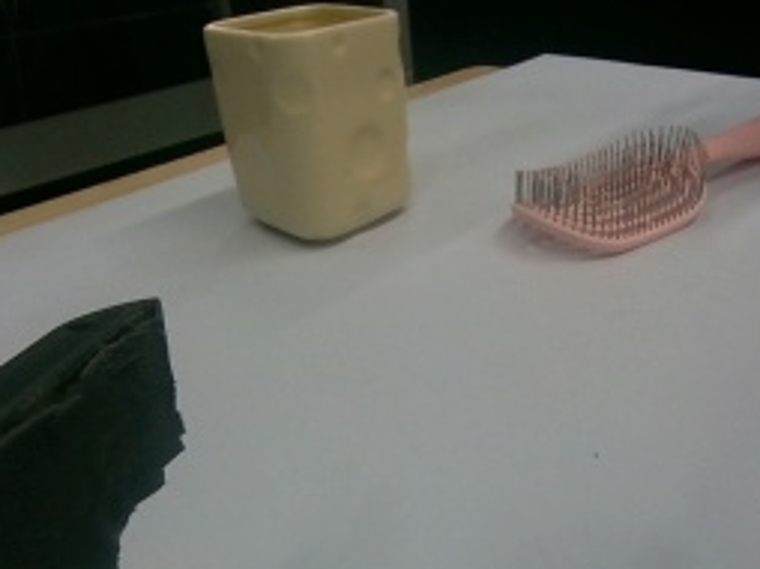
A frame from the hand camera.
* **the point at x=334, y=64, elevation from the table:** 95mm
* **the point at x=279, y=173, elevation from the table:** 42mm
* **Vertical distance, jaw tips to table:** 94mm
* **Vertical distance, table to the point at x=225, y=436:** 0mm
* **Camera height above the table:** 161mm
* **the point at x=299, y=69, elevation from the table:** 96mm
